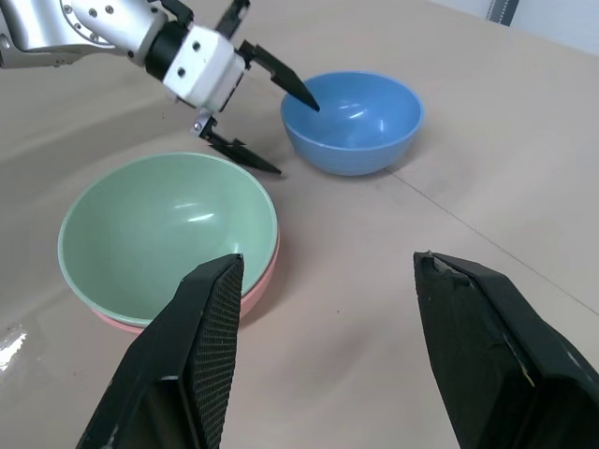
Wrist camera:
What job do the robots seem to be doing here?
Stacking or nesting bowls

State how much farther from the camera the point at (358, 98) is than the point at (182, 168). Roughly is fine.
Around 0.13 m

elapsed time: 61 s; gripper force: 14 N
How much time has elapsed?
The elapsed time is 61 seconds.

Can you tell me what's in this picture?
Seen from between two black gripper fingers, a second robot arm with a small dark gripper reaches near a blue bowl, while a green bowl sits inside a pink one on a beige surface.

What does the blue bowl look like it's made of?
It looks like smooth, slightly shiny plastic.

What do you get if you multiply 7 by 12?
Multiplying 7 by 12 gives 84.

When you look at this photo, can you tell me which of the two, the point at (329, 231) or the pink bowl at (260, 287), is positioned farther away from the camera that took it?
The point at (329, 231)

